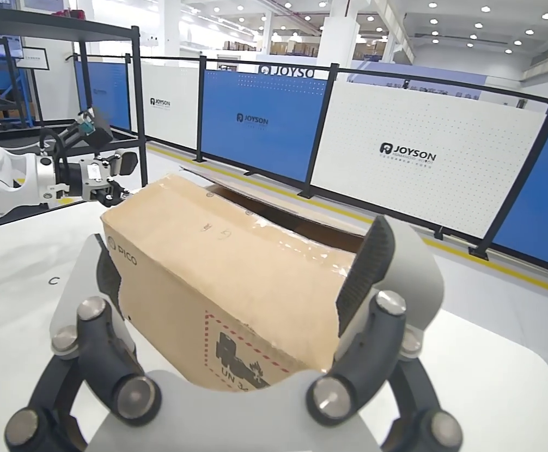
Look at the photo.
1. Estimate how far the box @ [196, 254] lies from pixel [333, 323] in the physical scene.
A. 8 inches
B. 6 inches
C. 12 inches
B. 6 inches
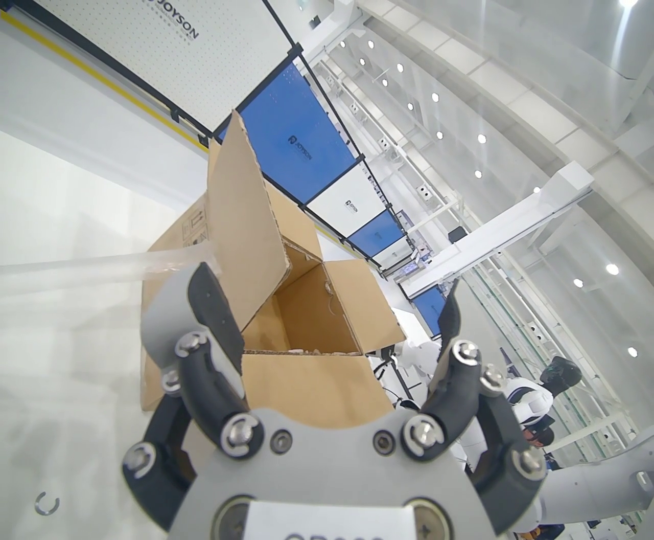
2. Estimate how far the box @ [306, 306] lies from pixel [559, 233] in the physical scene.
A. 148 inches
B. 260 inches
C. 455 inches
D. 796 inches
B. 260 inches
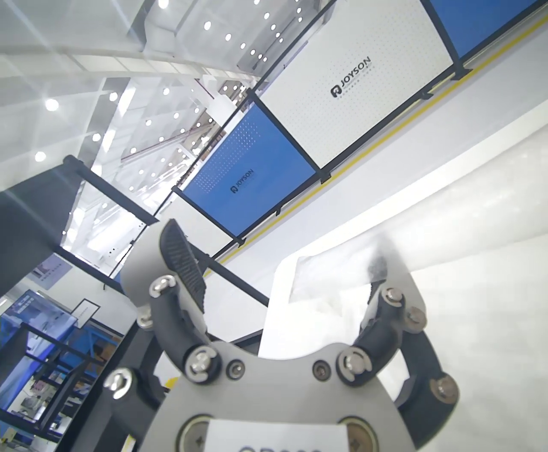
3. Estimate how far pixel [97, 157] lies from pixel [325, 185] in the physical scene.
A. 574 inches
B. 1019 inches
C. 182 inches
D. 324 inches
C. 182 inches
